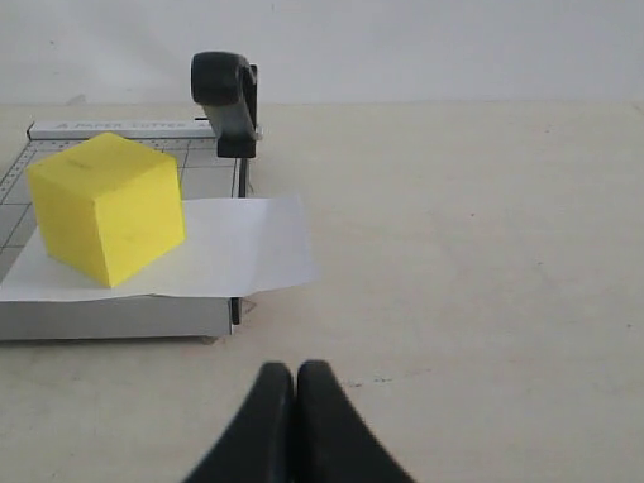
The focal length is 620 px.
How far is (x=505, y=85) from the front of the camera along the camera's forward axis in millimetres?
670

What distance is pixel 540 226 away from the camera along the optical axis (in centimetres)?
49.1

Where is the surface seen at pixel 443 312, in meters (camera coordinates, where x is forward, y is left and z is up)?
(0.410, -0.078, -0.046)

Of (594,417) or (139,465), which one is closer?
(139,465)

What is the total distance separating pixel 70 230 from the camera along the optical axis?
1.165 ft

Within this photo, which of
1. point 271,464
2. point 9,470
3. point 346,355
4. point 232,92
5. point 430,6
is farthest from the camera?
point 430,6

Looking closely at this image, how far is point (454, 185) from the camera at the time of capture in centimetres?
53.9

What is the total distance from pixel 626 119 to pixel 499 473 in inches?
18.14

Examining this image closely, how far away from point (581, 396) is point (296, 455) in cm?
30.3

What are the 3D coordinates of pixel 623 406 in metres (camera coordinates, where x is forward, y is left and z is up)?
(0.354, -0.164, -0.090)

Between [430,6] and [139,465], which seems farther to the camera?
[430,6]

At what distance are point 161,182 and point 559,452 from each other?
10.21 inches

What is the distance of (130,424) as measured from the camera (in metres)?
0.333

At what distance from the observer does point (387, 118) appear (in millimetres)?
646

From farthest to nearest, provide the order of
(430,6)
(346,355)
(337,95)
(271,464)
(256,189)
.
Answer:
(337,95) > (430,6) > (256,189) > (346,355) > (271,464)

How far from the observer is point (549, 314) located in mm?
411

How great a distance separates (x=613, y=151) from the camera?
0.593m

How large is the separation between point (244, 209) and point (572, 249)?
0.240m

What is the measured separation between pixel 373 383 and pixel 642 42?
1.632 feet

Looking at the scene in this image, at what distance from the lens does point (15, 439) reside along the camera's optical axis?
0.323m

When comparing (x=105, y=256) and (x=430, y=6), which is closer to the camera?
(x=105, y=256)

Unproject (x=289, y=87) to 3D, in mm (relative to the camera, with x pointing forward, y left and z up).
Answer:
(663, 35, 164)

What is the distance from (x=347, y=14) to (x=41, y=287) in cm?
40.7
